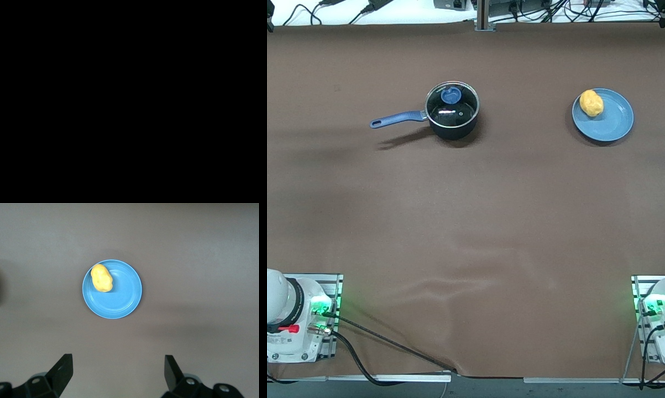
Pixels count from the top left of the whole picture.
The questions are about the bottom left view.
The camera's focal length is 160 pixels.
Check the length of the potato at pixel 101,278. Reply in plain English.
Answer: About 9.1 cm, I think.
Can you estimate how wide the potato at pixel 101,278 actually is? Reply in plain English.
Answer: Somewhere near 6.2 cm.
